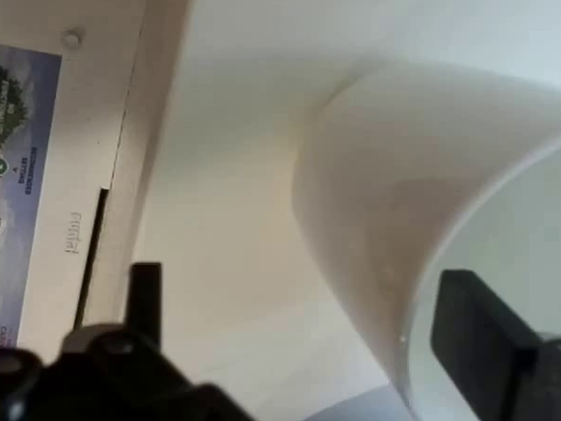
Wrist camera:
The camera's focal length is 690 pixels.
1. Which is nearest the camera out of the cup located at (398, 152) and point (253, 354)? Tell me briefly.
Closer: the cup located at (398, 152)
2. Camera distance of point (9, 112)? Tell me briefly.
Looks like 36.2 cm.
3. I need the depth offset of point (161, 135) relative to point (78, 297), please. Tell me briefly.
Estimated -19.8 cm.
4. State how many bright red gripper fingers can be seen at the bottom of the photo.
None; the gripper fingers are black.
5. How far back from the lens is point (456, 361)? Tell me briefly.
16.4 cm from the camera.
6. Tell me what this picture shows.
A close-up view of a plain white cup-like object on a pale surface, with dark gripper fingers at the bottom and a light-coloured panel with a printed blue area on the left.
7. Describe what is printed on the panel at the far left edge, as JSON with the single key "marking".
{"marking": "lettering and a green picture on a blue background"}
